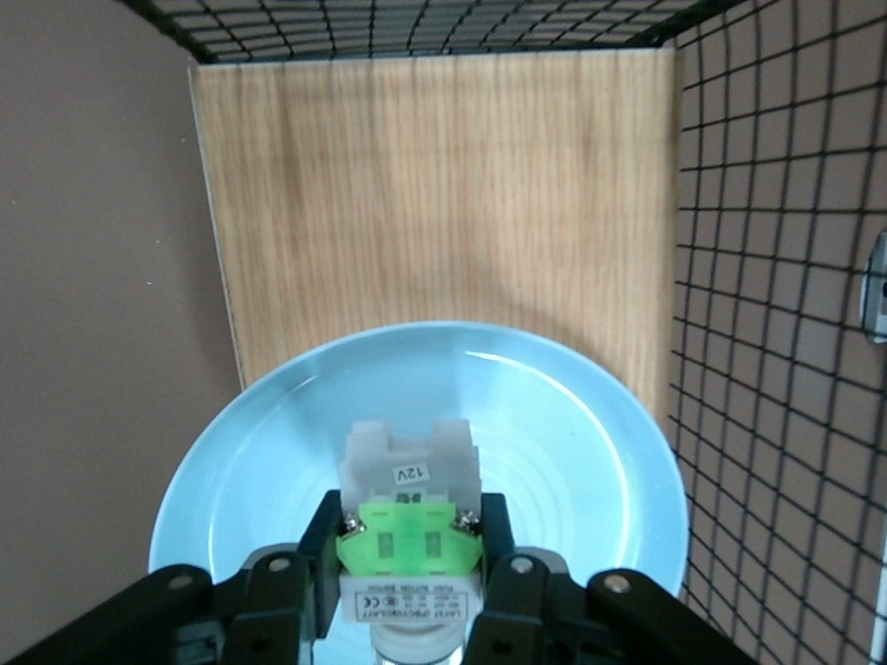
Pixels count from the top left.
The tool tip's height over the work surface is 0.036 m.
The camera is 0.175 m above the work surface.
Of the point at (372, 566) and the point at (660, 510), the point at (660, 510) is lower.
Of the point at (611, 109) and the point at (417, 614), the point at (417, 614) is higher.
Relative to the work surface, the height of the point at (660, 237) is 0.000 m.
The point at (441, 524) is 0.060 m above the work surface.
